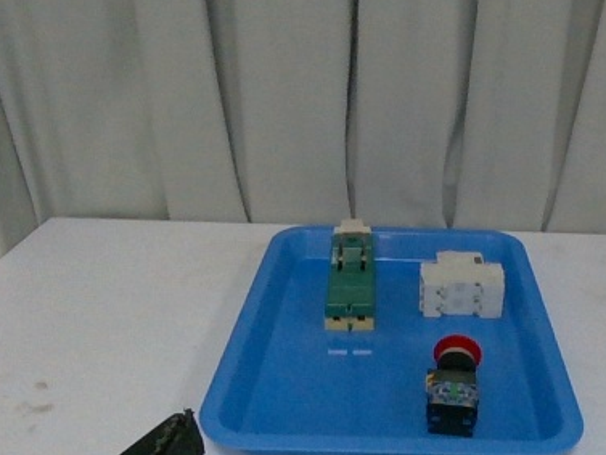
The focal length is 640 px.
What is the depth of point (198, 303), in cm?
61.1
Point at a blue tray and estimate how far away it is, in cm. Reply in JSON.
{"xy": [272, 404], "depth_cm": 48.8}
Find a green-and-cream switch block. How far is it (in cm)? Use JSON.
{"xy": [348, 286], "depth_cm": 57.8}
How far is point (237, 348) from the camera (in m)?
0.493
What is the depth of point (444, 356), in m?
0.489
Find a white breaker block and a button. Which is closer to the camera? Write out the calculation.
White breaker block: at (457, 286), depth ≈ 57.8 cm
Button: at (455, 386), depth ≈ 45.8 cm
Depths: 45.8 < 57.8
Closer: button
